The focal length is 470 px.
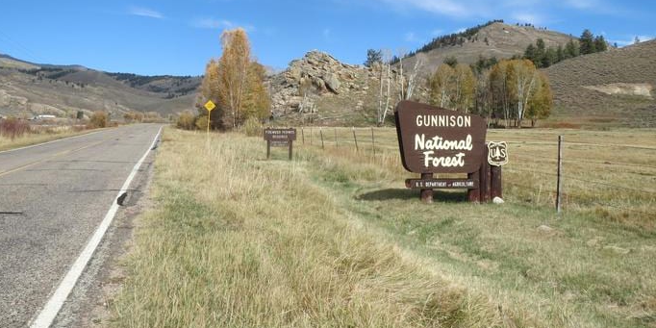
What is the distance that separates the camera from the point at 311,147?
2652 cm

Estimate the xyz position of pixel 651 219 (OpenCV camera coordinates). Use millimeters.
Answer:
(5871, 1010, 8687)

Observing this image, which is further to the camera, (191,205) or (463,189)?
(463,189)

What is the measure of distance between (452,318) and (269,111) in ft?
211

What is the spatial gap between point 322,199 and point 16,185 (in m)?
6.61

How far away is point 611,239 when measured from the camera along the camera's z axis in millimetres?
7682

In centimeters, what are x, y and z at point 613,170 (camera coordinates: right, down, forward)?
(1018, 24, 1703)

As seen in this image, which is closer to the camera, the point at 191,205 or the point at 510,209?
the point at 191,205

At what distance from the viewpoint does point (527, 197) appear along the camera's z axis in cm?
1138

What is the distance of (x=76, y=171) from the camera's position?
12.8m

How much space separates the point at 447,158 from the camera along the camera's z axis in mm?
11114

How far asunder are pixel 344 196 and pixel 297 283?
845 cm

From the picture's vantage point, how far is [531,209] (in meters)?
10.2

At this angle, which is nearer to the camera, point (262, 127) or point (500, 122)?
point (262, 127)

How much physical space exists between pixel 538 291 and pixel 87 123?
72519 millimetres

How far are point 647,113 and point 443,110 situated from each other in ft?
231

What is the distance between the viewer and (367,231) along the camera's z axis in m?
7.57

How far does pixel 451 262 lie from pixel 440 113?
4.93 m

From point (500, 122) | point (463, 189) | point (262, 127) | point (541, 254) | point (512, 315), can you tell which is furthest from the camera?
point (500, 122)

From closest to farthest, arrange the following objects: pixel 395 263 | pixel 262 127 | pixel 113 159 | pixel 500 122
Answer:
pixel 395 263, pixel 113 159, pixel 262 127, pixel 500 122

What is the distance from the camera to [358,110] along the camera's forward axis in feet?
252

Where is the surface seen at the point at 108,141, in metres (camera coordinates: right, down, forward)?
(-13.61, -1.37, 28.86)

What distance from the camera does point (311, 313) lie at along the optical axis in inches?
148
